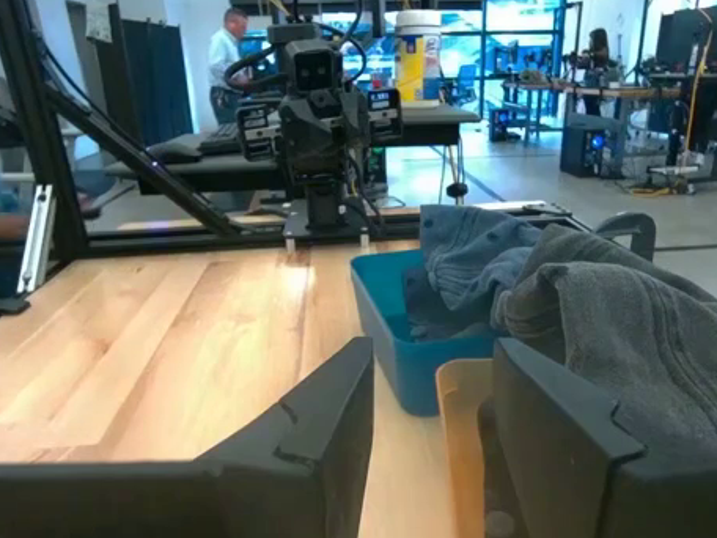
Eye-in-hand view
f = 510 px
what is distance of the point at <675, 227> to the camera
(in centimeters) Number only. -> 342
Which one is more in the foreground, the point at <219, 200> or the point at <453, 365>? -> point at <453, 365>
Length of the straight line joining the point at <675, 227> and the point at <709, 114>? (in centimeters) Number only. -> 149
